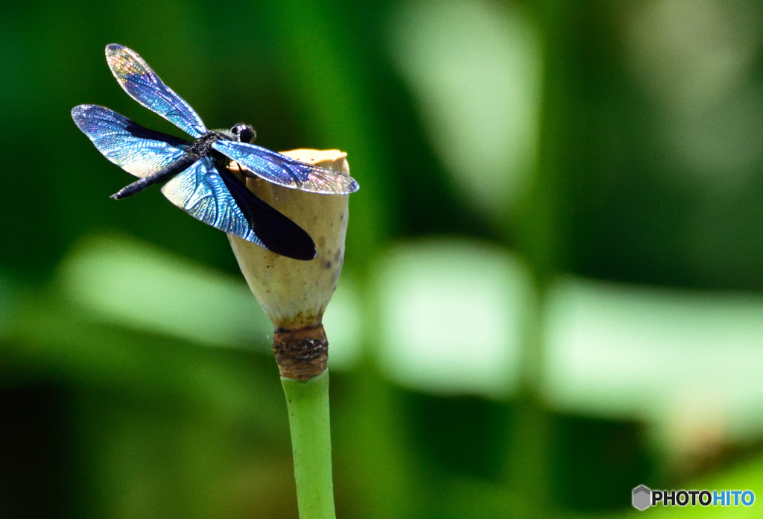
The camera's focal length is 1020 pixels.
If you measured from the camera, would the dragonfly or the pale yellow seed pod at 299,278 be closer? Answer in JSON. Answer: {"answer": "pale yellow seed pod"}
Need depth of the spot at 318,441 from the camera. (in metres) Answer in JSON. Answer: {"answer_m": 0.235}
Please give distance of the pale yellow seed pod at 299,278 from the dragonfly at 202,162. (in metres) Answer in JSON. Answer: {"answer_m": 0.062}
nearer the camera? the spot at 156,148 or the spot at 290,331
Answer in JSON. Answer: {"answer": "spot at 290,331"}
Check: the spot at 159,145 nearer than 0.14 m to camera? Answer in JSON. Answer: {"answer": false}
